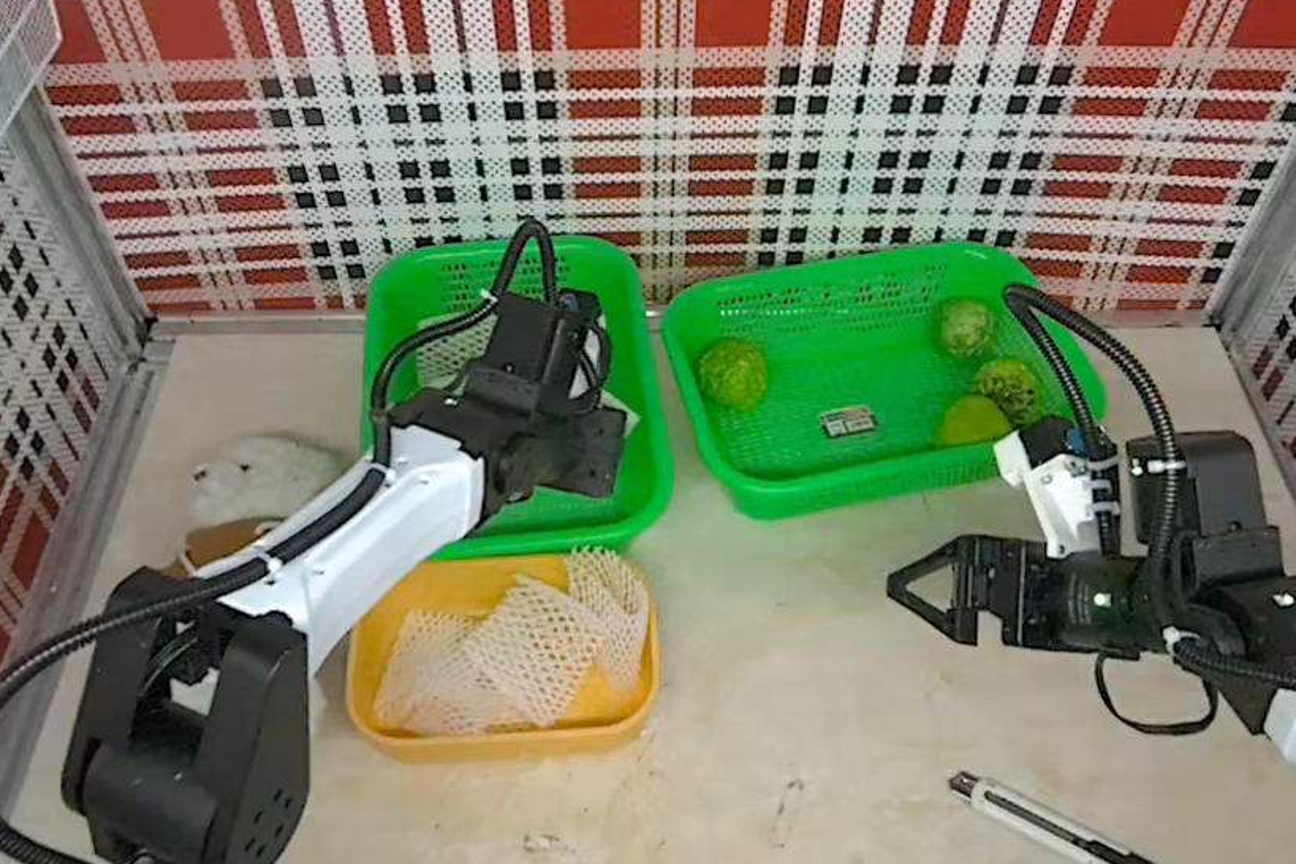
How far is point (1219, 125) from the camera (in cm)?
110.3
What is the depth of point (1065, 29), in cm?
103.0
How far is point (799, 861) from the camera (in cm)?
87.2
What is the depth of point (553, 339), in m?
0.742
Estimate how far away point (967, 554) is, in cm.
70.1
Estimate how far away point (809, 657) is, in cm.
99.6
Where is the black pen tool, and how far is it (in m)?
(1094, 848), 0.868 m
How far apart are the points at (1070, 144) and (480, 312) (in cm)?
68.3
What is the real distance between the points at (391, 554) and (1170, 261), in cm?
97.3
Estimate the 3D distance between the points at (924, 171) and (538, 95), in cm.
39.3
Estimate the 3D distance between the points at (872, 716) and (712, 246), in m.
0.535
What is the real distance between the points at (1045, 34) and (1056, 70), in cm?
4.3
